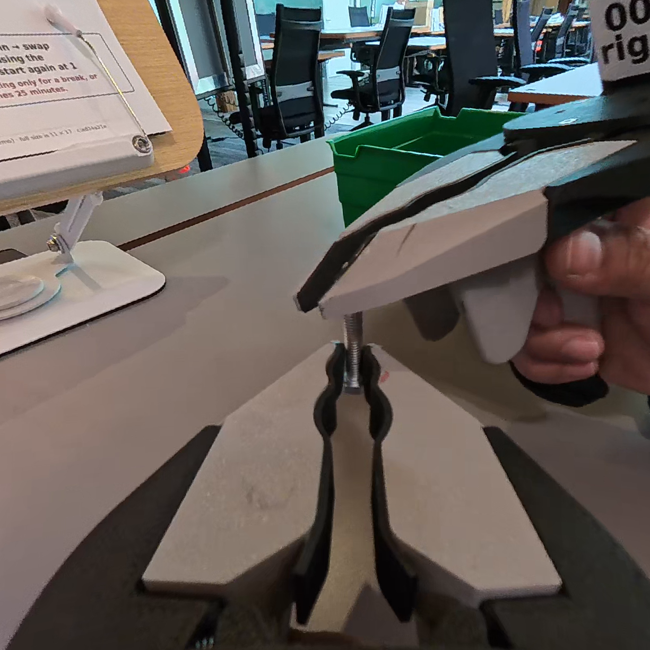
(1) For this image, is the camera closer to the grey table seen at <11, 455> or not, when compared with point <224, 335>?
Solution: Yes.
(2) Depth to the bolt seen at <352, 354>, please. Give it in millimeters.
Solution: Around 135 mm.
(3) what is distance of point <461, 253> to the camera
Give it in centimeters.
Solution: Around 11.5 cm.
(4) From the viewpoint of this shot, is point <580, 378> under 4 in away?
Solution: No.
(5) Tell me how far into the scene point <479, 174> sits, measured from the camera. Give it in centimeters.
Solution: Around 15.1 cm.
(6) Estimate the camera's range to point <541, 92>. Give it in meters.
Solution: Around 1.639 m.
